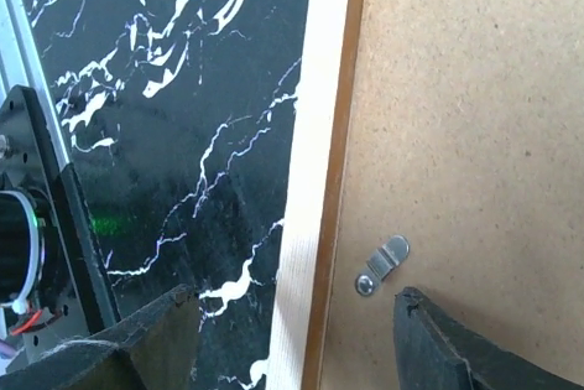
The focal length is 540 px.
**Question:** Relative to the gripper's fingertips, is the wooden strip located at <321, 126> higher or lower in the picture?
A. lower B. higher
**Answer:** B. higher

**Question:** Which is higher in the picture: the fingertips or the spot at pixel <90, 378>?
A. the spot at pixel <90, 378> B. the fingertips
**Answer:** B. the fingertips

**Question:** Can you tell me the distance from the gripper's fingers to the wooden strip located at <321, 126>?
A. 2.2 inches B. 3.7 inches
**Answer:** A. 2.2 inches

